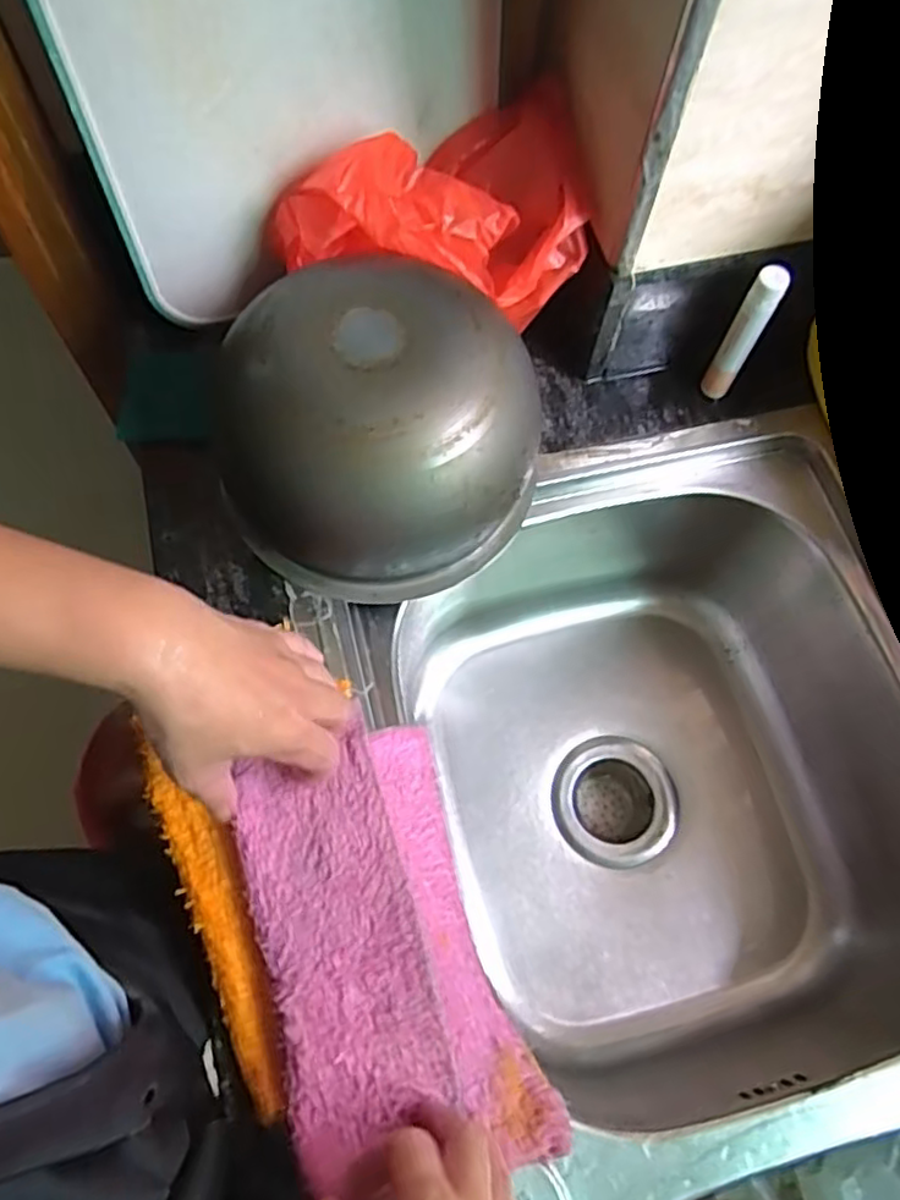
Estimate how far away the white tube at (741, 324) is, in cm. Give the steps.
Endpoints: (782, 265), (707, 398)
Real span: about 11.2 cm
Apparent span = sqrt((782 - 707)^2 + (398 - 265)^2) = 153 px
Focal length: about 770 px
Depth = focal length * real span / apparent span = 770 * 11.2 / 153 = 56.4 cm
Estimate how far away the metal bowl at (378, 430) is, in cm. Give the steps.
Endpoints: (381, 255), (381, 605)
Real span: about 22.8 cm
Apparent span = 605 - 255 = 350 px
Depth = focal length * real span / apparent span = 770 * 22.8 / 350 = 50.2 cm
